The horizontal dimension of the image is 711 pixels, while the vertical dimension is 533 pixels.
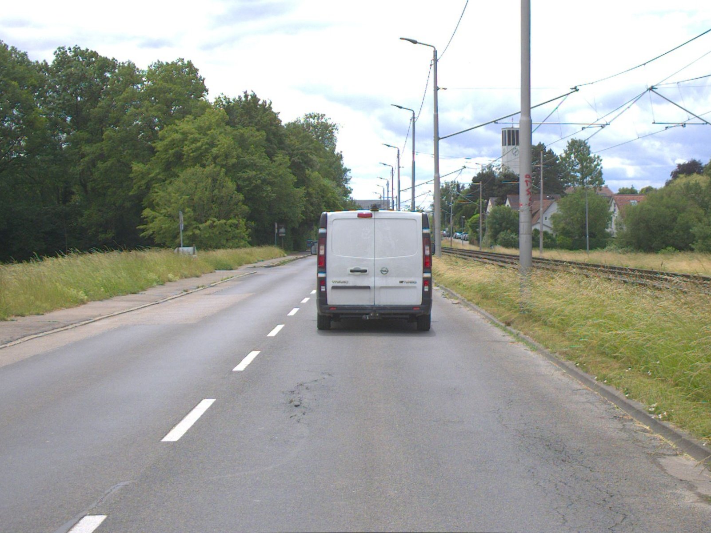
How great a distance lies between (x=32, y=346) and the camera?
22.3 metres

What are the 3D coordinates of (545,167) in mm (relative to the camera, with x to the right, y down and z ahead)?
(3303, -1713, 26496)

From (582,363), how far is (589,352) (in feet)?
2.69

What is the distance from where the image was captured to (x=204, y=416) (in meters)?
13.0

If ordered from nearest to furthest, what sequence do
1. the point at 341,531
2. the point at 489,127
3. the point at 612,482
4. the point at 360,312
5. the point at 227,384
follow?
the point at 341,531
the point at 612,482
the point at 227,384
the point at 360,312
the point at 489,127

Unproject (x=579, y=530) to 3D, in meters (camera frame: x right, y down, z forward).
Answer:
(1.21, 1.41, 8.18)

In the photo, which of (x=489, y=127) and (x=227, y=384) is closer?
(x=227, y=384)

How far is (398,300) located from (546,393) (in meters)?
8.37

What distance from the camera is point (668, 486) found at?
379 inches

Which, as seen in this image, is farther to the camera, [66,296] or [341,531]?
[66,296]

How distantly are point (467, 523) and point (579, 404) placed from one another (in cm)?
614

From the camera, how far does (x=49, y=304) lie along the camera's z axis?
107 feet

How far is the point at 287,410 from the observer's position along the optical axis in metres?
13.5

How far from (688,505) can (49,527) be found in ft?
12.0

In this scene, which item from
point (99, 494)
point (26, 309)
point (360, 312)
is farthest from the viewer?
point (26, 309)

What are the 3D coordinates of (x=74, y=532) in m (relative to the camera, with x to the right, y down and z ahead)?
(-1.45, 1.36, 7.87)

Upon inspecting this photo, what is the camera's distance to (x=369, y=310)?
914 inches

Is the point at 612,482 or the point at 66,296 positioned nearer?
the point at 612,482

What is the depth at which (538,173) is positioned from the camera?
2644cm

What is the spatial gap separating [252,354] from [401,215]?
4469 millimetres

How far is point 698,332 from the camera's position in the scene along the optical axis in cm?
1271

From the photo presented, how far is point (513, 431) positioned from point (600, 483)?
2.53 metres

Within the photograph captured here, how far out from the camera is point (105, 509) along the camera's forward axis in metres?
8.49
